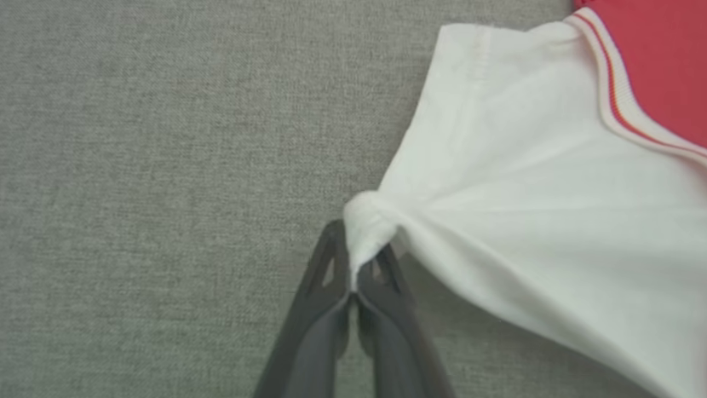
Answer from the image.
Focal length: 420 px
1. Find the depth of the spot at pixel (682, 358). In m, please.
0.123 metres
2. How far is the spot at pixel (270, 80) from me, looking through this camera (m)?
0.149 metres
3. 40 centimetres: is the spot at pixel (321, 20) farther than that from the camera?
no
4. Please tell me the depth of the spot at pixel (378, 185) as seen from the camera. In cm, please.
13.6 centimetres
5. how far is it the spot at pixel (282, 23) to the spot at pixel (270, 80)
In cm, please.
2.8 centimetres
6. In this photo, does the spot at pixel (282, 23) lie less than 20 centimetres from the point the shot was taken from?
yes
